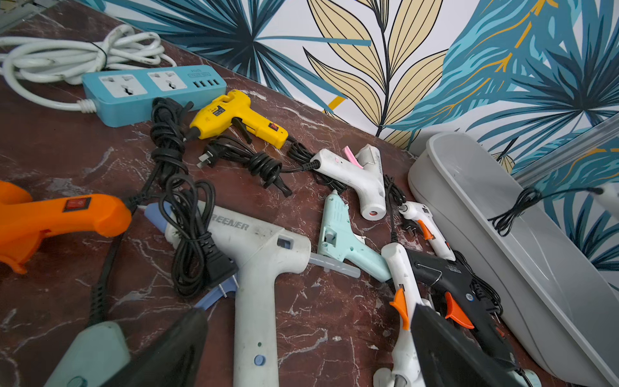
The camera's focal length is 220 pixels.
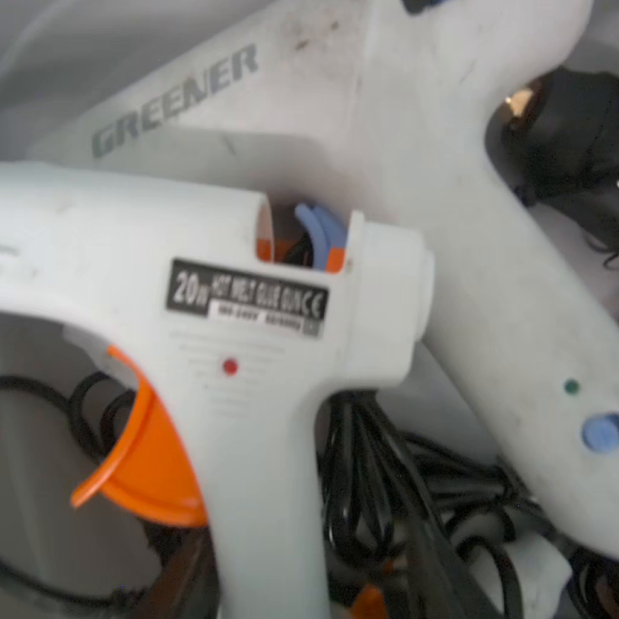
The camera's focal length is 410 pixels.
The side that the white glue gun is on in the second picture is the left.
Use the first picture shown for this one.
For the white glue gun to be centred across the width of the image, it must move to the left.
